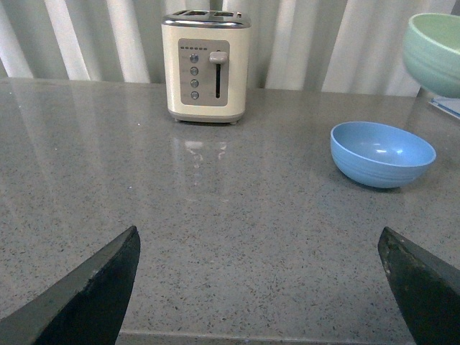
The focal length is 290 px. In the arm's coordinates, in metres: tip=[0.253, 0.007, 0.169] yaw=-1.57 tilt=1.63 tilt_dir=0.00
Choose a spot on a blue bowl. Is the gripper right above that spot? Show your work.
Blue bowl: at (374, 167)
Where the gripper would land: below the image
Offset right in the image ≈ 0.168 m
Offset up in the image ≈ 0.227 m
Image right, in the arm's axes = (cos(yaw), sin(yaw)) = (cos(-1.57), sin(-1.57)) = (0.001, -1.000)
Image up, in the arm's axes = (-sin(yaw), cos(yaw)) = (1.000, 0.001)
Move = offset right × image right + offset up × image up = 0.168 × (0.001, -1.000) + 0.227 × (1.000, 0.001) = (0.227, -0.168) m
New position = tip + move = (0.253, 0.007) + (0.227, -0.168) = (0.480, -0.161) m
Length of the move = √(0.227² + (-0.168)²) = 0.282 m
Lined up (within 0.02 m)? 0.282 ≥ 0.02, so no
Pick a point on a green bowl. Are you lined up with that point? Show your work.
Green bowl: at (433, 65)
Where the gripper would land: below the image
Offset right in the image ≈ 0.199 m
Offset up in the image ≈ 0.226 m
Image right, in the arm's axes = (cos(yaw), sin(yaw)) = (cos(-1.57), sin(-1.57)) = (0.001, -1.000)
Image up, in the arm's axes = (-sin(yaw), cos(yaw)) = (1.000, 0.001)
Move = offset right × image right + offset up × image up = 0.199 × (0.001, -1.000) + 0.226 × (1.000, 0.001) = (0.226, -0.199) m
New position = tip + move = (0.253, 0.007) + (0.226, -0.199) = (0.479, -0.192) m
Length of the move = √(0.226² + (-0.199)²) = 0.301 m
Lined up (within 0.02 m)? 0.301 ≥ 0.02, so no
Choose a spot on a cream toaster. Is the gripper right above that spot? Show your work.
Cream toaster: at (205, 42)
Where the gripper would land: below the image
Offset right in the image ≈ -0.046 m
Offset up in the image ≈ 0.421 m
Image right, in the arm's axes = (cos(yaw), sin(yaw)) = (cos(-1.57), sin(-1.57)) = (0.001, -1.000)
Image up, in the arm's axes = (-sin(yaw), cos(yaw)) = (1.000, 0.001)
Move = offset right × image right + offset up × image up = -0.046 × (0.001, -1.000) + 0.421 × (1.000, 0.001) = (0.421, 0.046) m
New position = tip + move = (0.253, 0.007) + (0.421, 0.046) = (0.674, 0.053) m
Length of the move = √(0.421² + 0.046²) = 0.424 m
Lined up (within 0.02 m)? 0.424 ≥ 0.02, so no
